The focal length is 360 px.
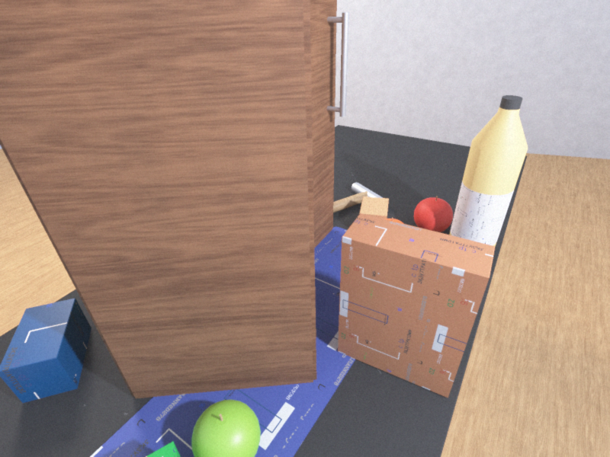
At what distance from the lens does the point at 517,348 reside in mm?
1600

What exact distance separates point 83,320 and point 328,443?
428 mm

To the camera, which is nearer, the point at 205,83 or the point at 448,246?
the point at 205,83

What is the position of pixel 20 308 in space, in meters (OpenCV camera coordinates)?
(-1.494, 0.418, 1.894)

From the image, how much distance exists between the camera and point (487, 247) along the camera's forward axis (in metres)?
0.407

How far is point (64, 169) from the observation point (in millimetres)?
311

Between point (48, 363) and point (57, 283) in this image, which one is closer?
point (48, 363)

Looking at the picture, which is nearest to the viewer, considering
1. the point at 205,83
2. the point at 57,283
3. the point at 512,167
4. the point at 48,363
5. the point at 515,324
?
the point at 205,83

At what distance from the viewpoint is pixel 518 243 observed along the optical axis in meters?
2.229

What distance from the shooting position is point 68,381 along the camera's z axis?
50.6 cm

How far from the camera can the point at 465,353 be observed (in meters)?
0.549

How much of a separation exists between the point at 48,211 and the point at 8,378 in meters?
0.297

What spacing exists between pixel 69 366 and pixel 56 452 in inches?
4.13

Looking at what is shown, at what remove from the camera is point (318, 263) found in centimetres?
73.3

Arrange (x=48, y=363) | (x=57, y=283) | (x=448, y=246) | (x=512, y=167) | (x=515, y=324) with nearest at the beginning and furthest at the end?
(x=448, y=246) → (x=48, y=363) → (x=512, y=167) → (x=515, y=324) → (x=57, y=283)

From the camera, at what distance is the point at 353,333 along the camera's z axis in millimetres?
515

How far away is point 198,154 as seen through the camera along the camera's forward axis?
31.3 cm

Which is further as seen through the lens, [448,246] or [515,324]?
[515,324]

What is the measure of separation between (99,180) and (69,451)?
362 mm

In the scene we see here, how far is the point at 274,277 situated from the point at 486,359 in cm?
150.8

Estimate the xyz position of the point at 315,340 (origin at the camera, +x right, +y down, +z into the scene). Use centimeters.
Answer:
(1.3, 14.6, 47.0)

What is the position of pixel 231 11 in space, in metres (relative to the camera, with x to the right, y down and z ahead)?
(-0.052, -0.154, 0.256)

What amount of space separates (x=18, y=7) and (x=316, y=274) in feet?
1.845
